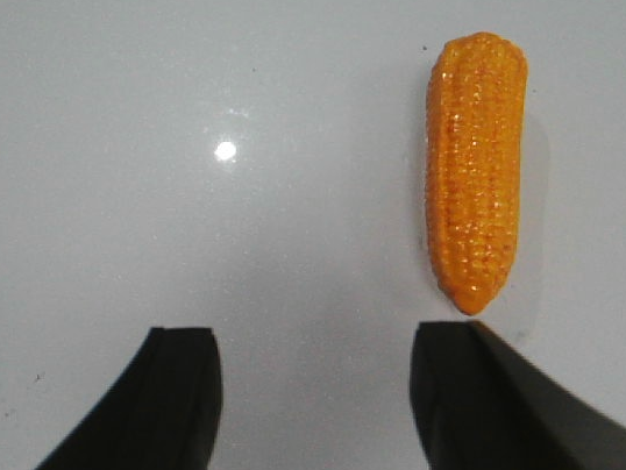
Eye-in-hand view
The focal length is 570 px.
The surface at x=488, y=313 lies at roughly 27.3 cm from the camera.
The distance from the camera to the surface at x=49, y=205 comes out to 32.1 cm.
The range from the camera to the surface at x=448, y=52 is 28.0 cm.
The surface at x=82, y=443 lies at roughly 8.0 cm from the camera.
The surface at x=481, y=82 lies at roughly 26.8 cm from the camera.
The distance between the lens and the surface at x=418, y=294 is 28.0 cm.
